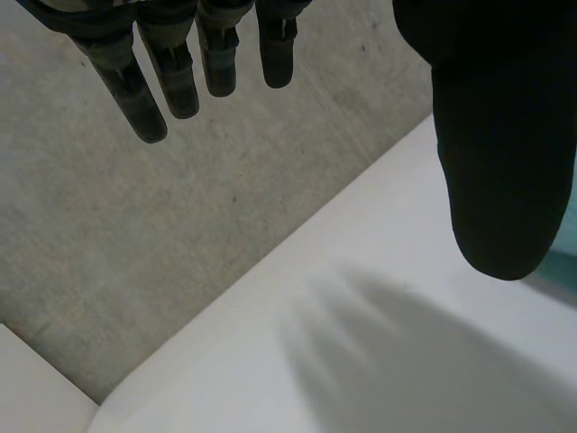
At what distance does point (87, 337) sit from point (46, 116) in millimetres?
324

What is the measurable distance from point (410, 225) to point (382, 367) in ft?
0.54

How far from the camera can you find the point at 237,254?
1.822ft

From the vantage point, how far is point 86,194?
0.50m

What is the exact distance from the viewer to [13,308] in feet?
1.65

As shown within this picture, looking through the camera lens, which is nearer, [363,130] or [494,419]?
[494,419]

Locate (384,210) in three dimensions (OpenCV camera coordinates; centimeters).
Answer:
(11.0, -1.0, 40.8)

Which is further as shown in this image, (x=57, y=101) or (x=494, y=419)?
(x=57, y=101)

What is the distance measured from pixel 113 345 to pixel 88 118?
33.6 centimetres

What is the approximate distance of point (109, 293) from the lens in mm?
526

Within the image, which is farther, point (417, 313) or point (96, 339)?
point (96, 339)

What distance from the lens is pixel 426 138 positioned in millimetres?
509

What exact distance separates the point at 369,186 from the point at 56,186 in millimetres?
441

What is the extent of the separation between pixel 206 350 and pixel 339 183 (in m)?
0.32

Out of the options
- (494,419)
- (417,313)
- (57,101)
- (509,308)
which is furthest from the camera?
(57,101)

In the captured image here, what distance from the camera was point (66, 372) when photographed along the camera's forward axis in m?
0.52

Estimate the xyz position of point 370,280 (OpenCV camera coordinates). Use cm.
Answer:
(7.1, 5.4, 31.1)

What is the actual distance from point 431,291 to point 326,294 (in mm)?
115

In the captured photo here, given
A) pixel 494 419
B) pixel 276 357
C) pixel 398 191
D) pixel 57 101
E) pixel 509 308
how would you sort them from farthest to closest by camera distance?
pixel 57 101, pixel 398 191, pixel 276 357, pixel 509 308, pixel 494 419

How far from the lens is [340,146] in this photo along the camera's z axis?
56.7cm

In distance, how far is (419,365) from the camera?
0.672 ft

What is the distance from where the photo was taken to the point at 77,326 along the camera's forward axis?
523mm

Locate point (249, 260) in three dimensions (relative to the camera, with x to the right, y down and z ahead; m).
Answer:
(-0.063, 0.064, 0.559)
